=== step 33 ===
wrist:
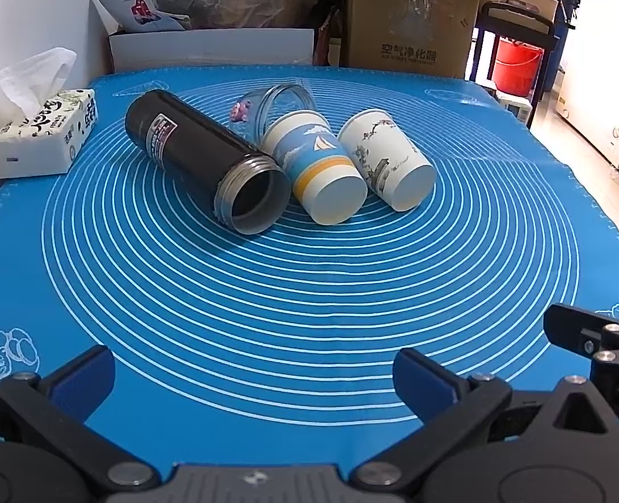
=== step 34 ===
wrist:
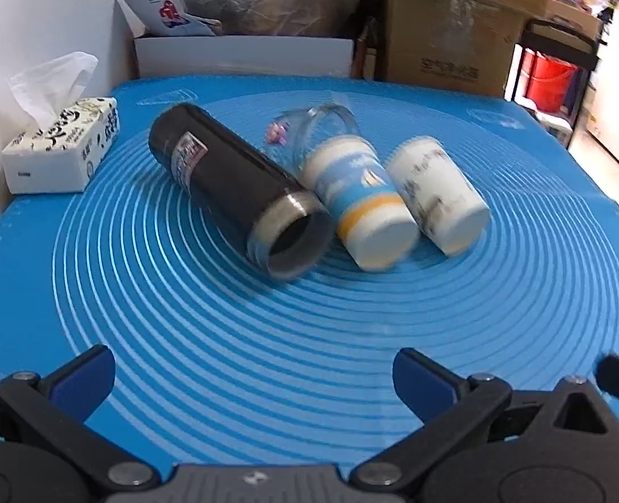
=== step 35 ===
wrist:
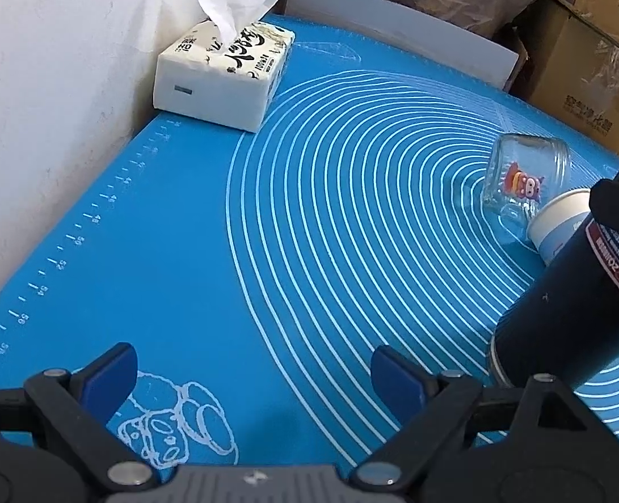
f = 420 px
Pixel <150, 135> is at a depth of 285mm.
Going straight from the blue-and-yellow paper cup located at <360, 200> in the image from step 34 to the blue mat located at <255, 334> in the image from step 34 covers 111mm.
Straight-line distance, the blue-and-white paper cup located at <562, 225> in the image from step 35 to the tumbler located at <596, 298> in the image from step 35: 127mm.
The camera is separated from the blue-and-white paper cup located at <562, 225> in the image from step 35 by 260mm.
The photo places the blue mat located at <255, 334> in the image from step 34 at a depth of 252mm.
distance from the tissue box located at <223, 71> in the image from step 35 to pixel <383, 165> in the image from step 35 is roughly 142mm
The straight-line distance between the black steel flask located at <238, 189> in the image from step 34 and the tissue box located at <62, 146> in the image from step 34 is 185mm.
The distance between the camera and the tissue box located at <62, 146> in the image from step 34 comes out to 321mm.
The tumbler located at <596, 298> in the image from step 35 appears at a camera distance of 152mm.
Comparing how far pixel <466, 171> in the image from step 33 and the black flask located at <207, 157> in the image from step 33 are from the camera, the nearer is the black flask located at <207, 157> in the image from step 33.
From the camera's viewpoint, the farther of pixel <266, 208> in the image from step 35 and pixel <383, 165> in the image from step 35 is pixel <383, 165> in the image from step 35.
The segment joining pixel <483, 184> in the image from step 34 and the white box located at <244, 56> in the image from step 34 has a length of 411mm.
